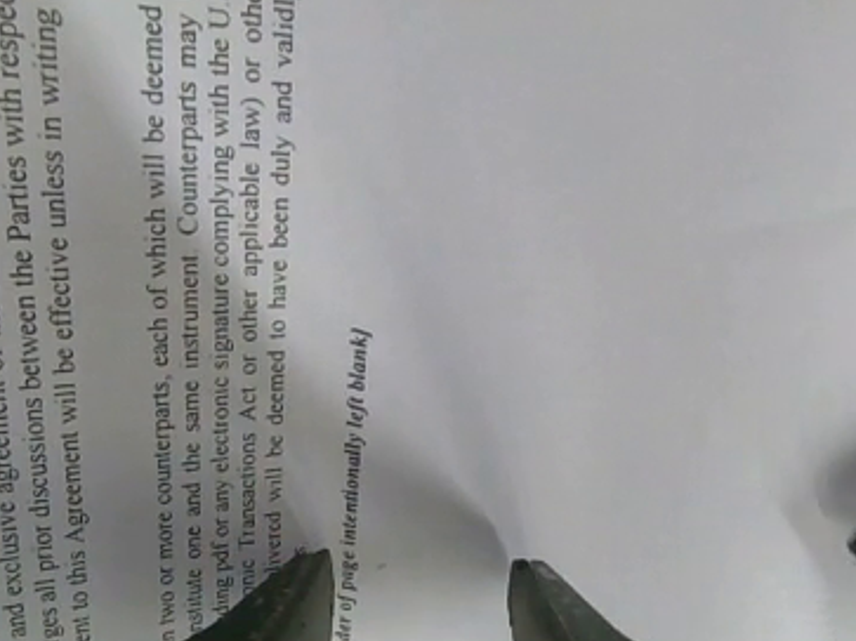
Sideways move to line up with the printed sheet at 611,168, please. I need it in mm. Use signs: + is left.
-32
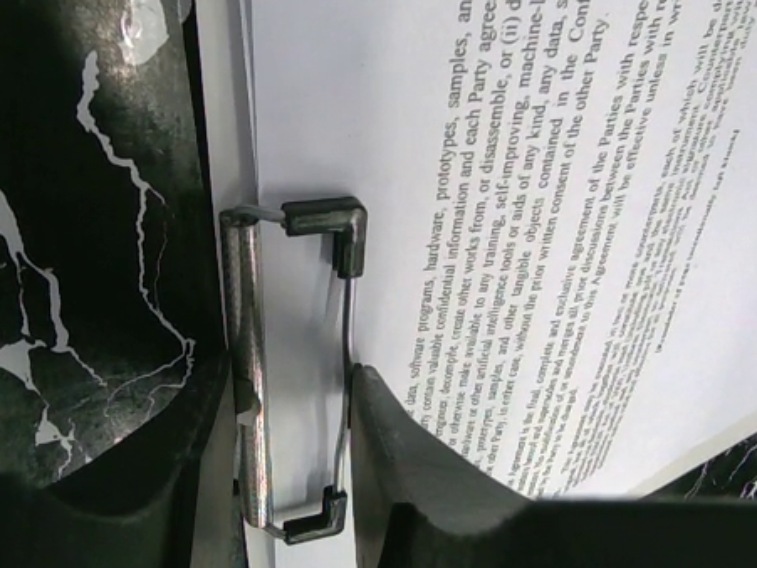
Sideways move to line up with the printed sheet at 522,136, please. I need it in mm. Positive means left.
-50
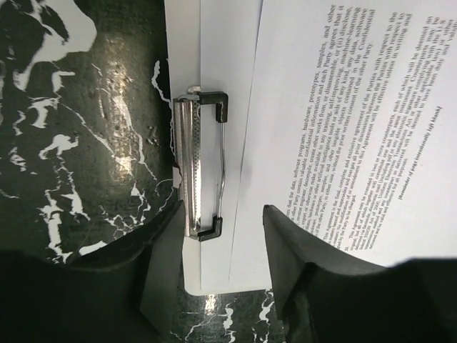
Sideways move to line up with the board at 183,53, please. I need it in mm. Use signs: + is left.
21
